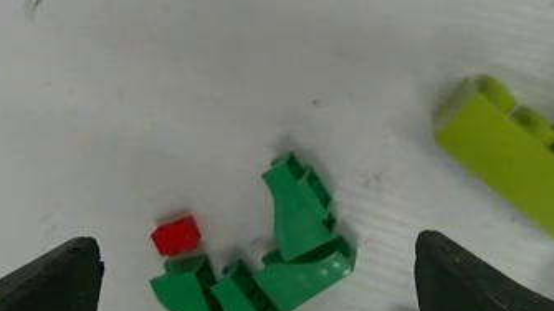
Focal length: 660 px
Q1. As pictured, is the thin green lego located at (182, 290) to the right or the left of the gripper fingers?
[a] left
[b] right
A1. [a]

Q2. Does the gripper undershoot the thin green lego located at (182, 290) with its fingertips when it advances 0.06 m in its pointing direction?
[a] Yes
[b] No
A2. [b]

